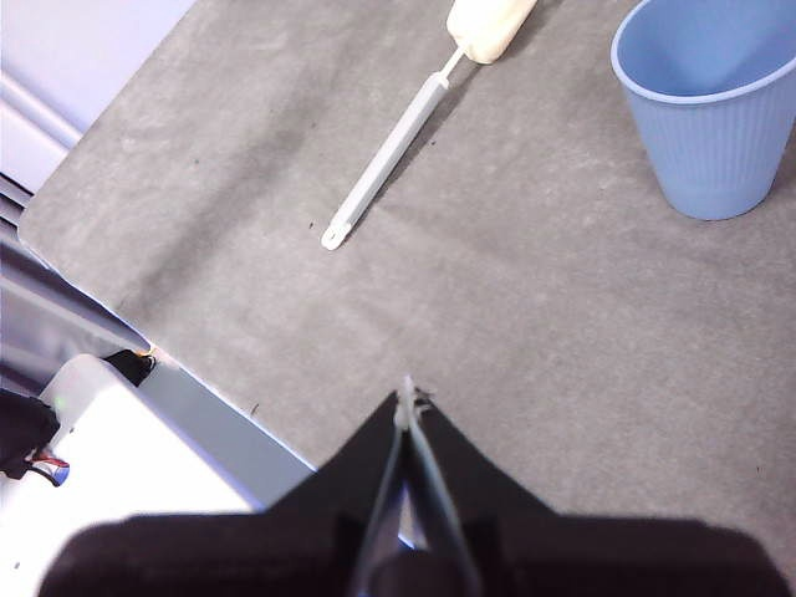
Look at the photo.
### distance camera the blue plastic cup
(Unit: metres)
Roughly 0.293 m.

